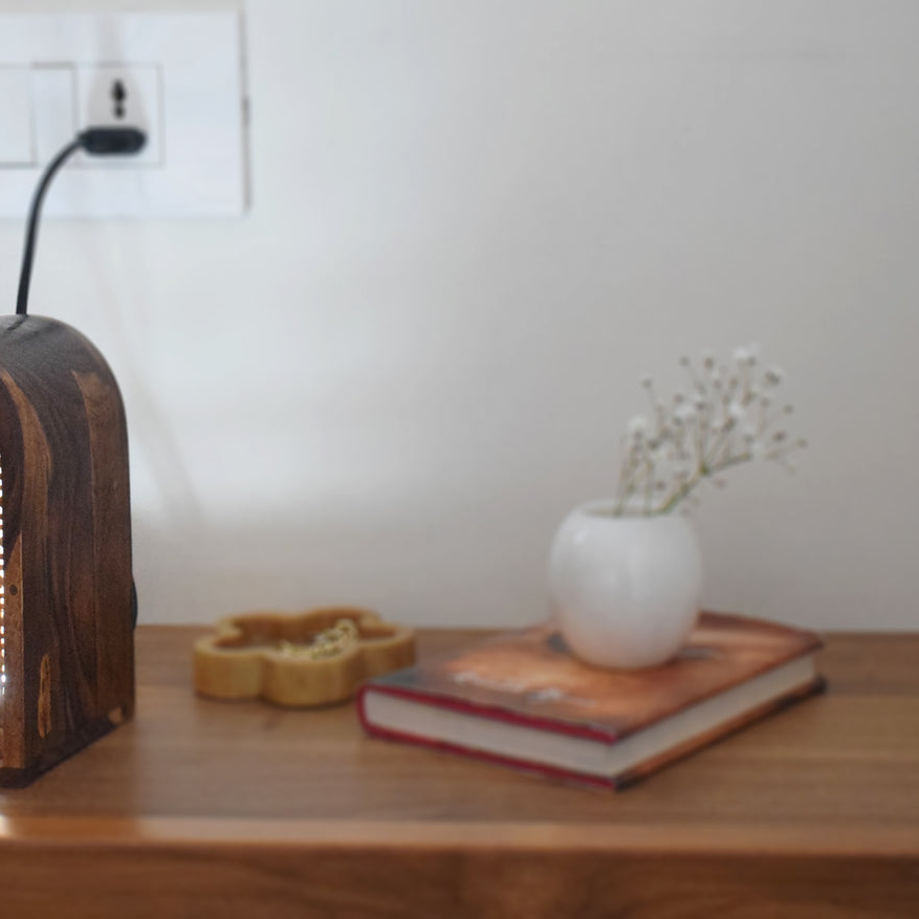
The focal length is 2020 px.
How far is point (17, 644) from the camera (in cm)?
79.3
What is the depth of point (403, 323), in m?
1.038
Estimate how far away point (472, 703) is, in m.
0.820
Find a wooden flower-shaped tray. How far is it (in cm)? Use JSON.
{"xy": [299, 656], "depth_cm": 93.0}
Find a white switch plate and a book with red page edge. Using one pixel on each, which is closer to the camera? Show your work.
White switch plate: pixel (31, 100), depth ≈ 100.9 cm
Book with red page edge: pixel (603, 700), depth ≈ 82.6 cm
Depths: 82.6 < 100.9
Answer: book with red page edge
